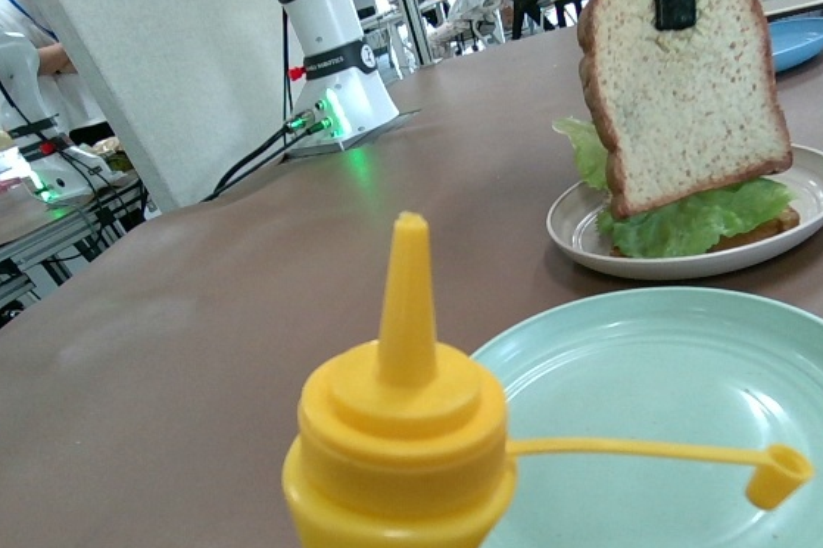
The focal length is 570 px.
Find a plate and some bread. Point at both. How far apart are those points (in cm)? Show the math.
Plate: pixel (638, 542), depth ≈ 22.0 cm
Bread: pixel (686, 112), depth ≈ 34.7 cm
Difference across the image ≈ 23.2 cm
Depth difference = 34.7 - 22.0 = 12.7 cm
Straight-line distance = sqrt(difference across the image^2 + depth difference^2) = sqrt(23.2^2 + 12.7^2) = 26.4 cm
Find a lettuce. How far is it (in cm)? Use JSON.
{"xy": [686, 226], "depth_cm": 35.7}
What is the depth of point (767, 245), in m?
0.332
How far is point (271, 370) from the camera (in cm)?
42.9
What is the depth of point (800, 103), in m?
0.560
